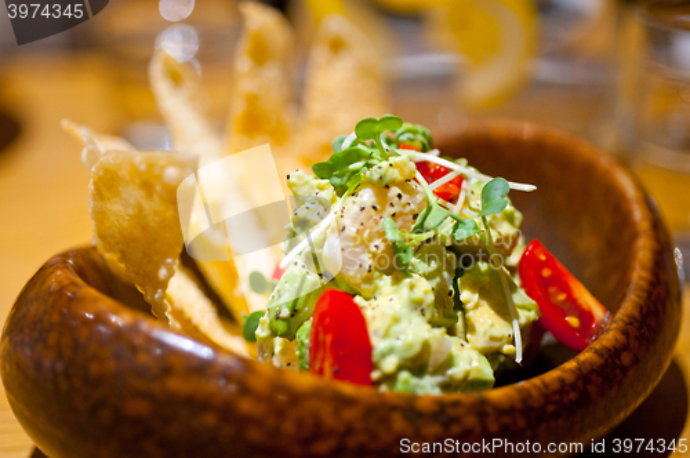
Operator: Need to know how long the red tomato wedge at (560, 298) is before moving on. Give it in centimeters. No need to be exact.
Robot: 3 cm
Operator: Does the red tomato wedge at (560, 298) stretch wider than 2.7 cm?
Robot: No
